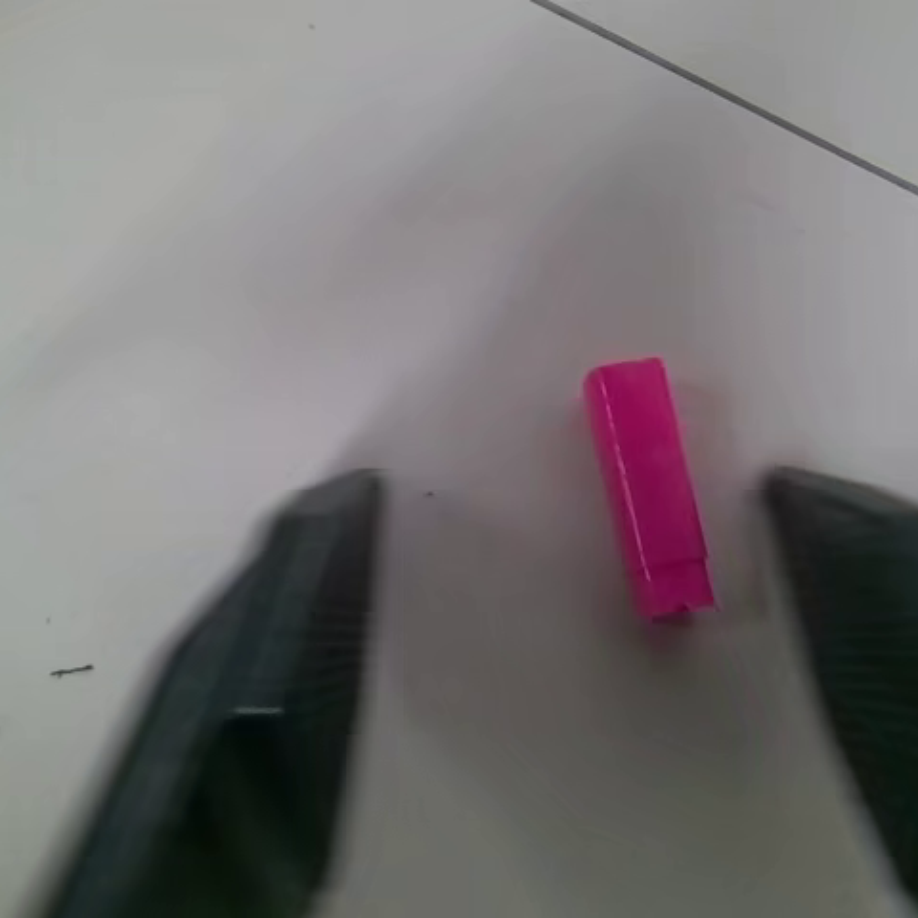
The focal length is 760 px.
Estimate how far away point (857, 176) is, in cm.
12.4
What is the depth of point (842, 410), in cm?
10.9
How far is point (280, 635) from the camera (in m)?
0.06
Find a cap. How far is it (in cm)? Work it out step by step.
Pixel: (649, 486)
Edges: (608, 498), (690, 480)
Size in the image = √((690 - 608)² + (498 - 480)²) = 84 px
True size ≈ 1.0 cm
Depth = focal length × true size / size in the image = 760 × 1.0 / 84 = 9.0 cm
